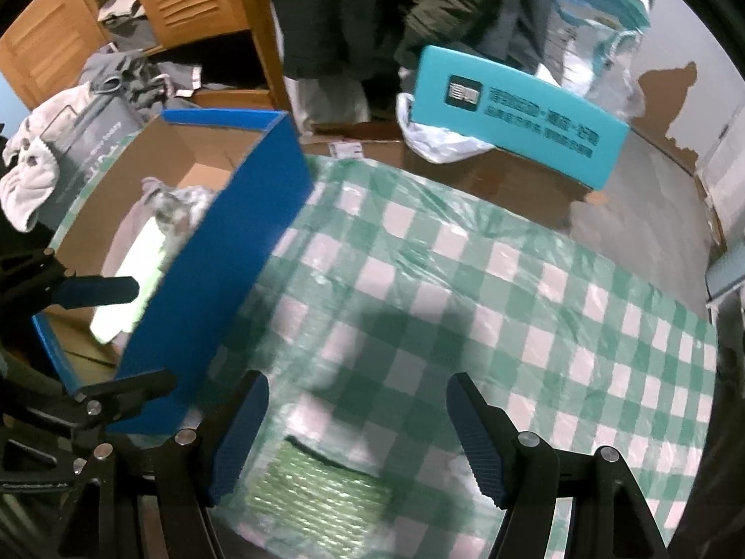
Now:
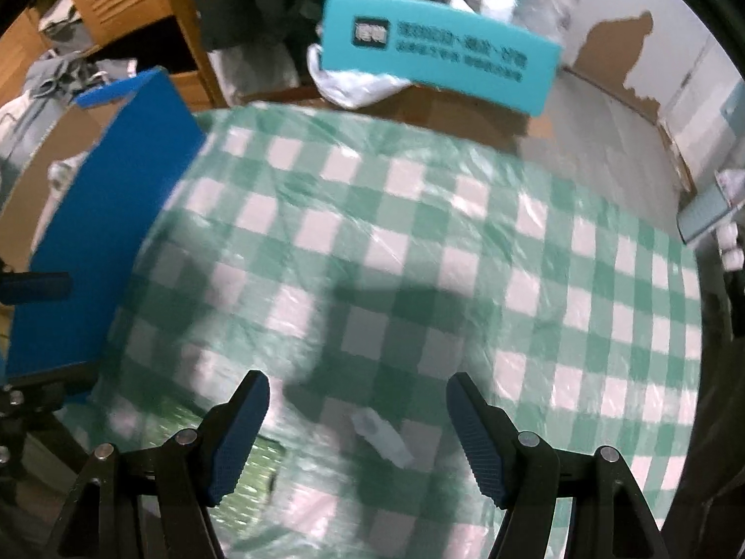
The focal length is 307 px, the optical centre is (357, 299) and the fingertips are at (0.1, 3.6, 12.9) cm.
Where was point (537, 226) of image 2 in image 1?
[599, 311]
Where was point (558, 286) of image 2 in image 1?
[608, 362]
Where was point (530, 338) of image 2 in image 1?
[582, 404]
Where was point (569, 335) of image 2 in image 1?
[611, 402]
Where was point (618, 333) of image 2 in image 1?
[646, 401]
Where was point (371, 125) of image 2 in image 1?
[476, 204]
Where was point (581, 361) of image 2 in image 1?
[616, 422]
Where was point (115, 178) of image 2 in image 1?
[235, 223]
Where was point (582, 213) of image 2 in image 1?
[634, 299]
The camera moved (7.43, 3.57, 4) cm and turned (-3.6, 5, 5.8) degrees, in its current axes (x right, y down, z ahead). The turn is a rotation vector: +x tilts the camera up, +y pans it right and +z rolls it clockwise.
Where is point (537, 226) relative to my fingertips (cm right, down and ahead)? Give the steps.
In image 1: (599, 311)
Lens distortion: too large to triangulate
Depth by eye ≈ 23.2 cm
Right of the camera ≈ 16.0 cm
Down from the camera ≈ -6.4 cm
Offset = (right, down, depth) - fingertips = (16.0, -6.4, 23.2) - (0.1, 3.6, 12.9) = (15.9, -10.0, 10.3) cm
Between the fingers? no
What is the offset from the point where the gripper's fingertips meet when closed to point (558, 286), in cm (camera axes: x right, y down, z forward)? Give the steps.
In image 1: (608, 362)
Lens distortion: too large to triangulate
Depth by eye ≈ 22.2 cm
Right of the camera ≈ 17.4 cm
Down from the camera ≈ -1.1 cm
Offset = (right, down, depth) - fingertips = (17.4, -1.1, 22.2) - (0.1, 3.6, 12.9) = (17.3, -4.7, 9.3) cm
Between the fingers? no
